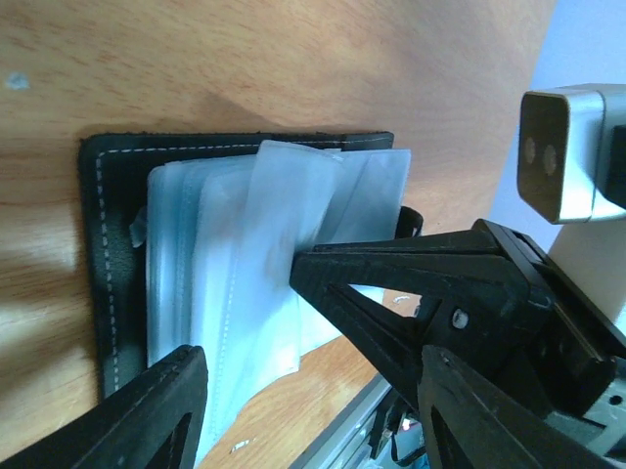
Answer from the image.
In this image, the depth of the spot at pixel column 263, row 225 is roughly 12 centimeters.
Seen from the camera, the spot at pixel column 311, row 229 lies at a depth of 15 centimeters.
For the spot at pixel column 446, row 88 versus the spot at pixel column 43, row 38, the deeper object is the spot at pixel column 446, row 88.
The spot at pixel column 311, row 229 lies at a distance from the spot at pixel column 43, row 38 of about 10 centimeters.
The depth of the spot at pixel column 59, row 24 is 7 centimeters.
